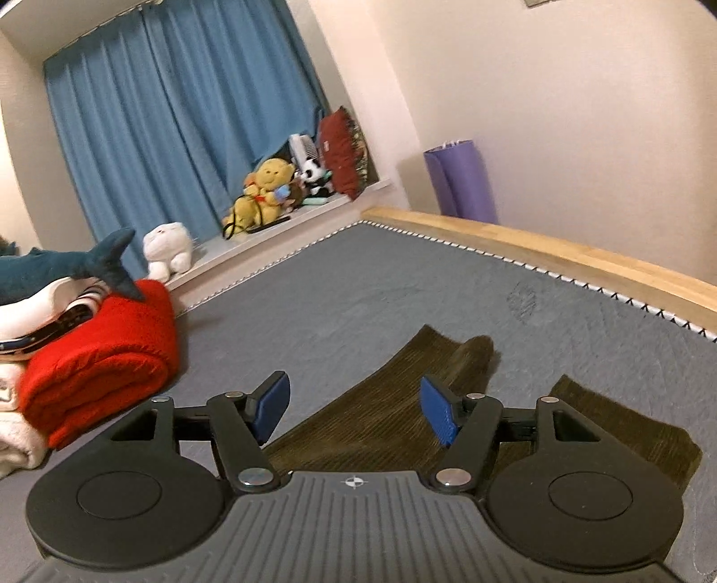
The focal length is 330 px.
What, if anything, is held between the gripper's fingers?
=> Nothing
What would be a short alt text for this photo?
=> Robot gripper over brown-green clothing in a bedroom
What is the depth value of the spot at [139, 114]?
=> It's about 4.7 ft away.
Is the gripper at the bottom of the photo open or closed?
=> Open
